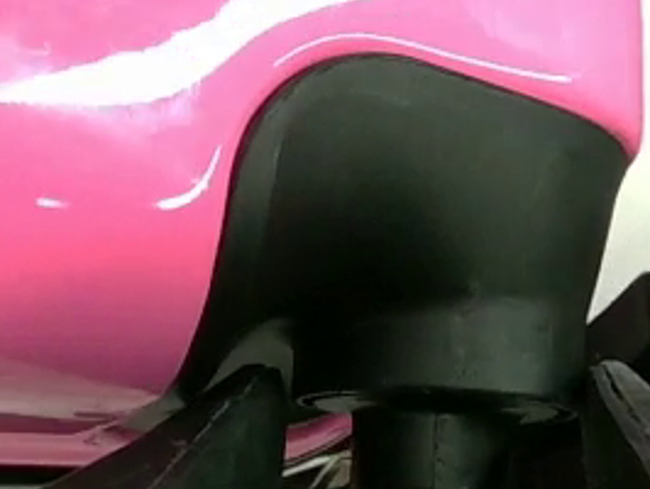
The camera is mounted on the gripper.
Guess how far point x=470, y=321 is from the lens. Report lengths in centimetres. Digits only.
12.6

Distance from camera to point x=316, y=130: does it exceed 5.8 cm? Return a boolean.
True

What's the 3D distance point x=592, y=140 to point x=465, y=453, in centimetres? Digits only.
4.8

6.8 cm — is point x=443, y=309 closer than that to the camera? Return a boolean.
False

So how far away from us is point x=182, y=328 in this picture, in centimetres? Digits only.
13.0

